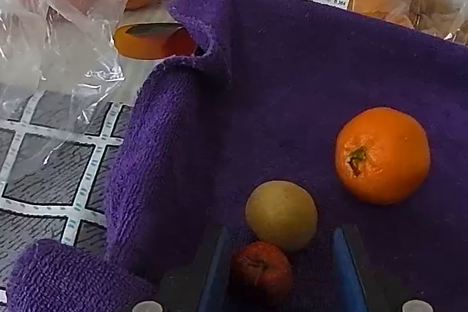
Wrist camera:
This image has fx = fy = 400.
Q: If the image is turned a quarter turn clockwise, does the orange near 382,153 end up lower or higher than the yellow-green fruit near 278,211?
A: Lower
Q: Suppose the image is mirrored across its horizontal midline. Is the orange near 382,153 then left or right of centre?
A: Right
